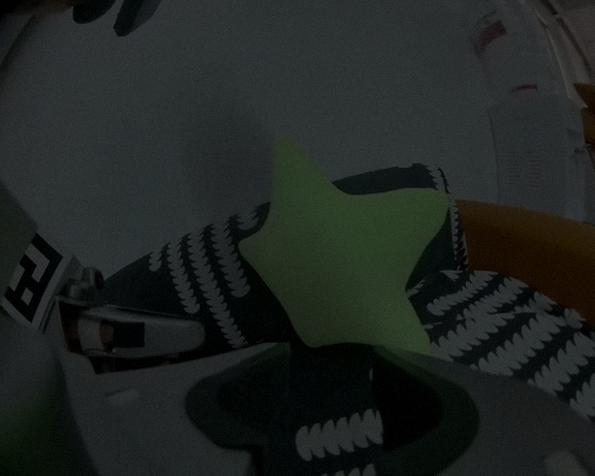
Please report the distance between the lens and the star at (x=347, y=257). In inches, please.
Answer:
7.6in
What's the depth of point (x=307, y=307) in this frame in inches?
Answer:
9.2in
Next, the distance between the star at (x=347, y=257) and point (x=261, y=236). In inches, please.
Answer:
5.1in
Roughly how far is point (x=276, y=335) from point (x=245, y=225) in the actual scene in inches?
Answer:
9.6in
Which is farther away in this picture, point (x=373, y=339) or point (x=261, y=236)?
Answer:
point (x=261, y=236)
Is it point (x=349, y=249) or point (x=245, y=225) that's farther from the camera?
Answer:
point (x=245, y=225)
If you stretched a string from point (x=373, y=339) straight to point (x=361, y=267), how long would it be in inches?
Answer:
3.8in
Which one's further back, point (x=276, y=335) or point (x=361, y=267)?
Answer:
point (x=276, y=335)
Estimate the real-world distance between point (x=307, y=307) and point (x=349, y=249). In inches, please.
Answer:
4.0in
